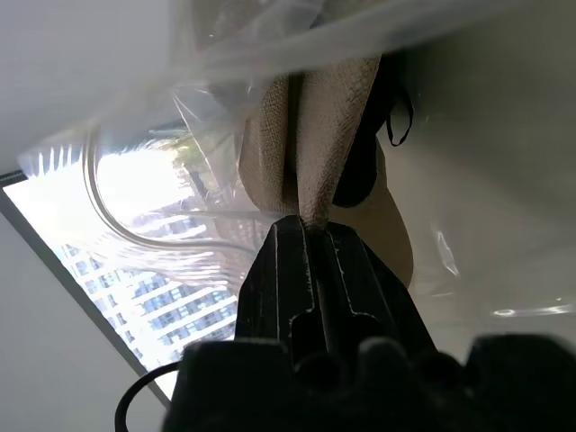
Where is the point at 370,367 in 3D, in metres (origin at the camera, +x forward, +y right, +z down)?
(0.058, 0.014, 0.024)

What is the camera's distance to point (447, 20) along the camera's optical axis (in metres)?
0.163

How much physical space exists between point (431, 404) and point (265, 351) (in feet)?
0.084

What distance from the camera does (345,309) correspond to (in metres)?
0.065

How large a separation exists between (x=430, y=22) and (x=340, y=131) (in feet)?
0.430

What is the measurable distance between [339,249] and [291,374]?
1.18 inches

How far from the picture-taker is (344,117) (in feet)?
0.256

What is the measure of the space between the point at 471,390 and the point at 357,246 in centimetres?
3.3

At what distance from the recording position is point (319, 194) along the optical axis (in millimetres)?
86

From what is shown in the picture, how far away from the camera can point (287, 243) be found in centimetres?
7.7

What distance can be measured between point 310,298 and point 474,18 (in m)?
0.153

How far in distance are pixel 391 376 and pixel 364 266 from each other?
2.2cm

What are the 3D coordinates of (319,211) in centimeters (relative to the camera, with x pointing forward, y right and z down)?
(8.7, 0.8, -0.1)

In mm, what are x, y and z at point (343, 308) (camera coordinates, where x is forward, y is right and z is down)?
(66, 11, 17)

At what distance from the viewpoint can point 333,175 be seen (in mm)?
84

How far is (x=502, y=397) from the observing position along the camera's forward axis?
0.051 metres

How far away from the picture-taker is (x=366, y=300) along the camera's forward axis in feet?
0.215

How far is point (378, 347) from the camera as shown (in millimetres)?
61
